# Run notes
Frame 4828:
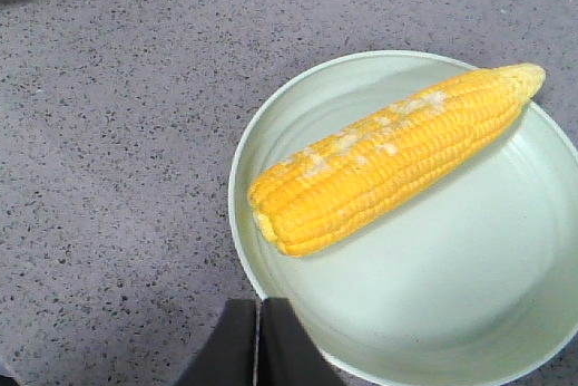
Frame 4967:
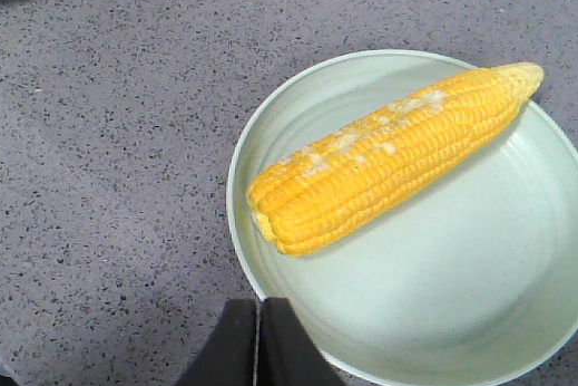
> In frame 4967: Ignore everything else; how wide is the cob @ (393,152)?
4.6 cm
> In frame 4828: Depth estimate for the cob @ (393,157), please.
27.0 cm
